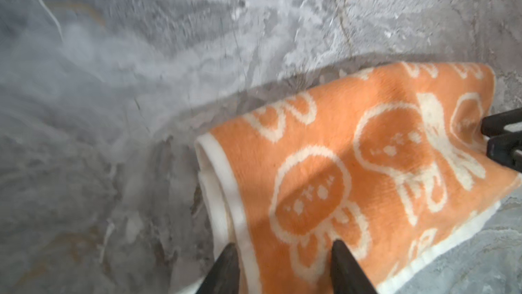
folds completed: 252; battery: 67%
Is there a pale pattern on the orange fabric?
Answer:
Yes, the orange fabric has a pale pattern on it.
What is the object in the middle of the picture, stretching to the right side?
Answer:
a folded cloth
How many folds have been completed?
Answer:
252 folds
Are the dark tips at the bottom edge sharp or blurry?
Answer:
somewhat blurry
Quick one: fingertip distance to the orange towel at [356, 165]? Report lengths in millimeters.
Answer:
57 mm
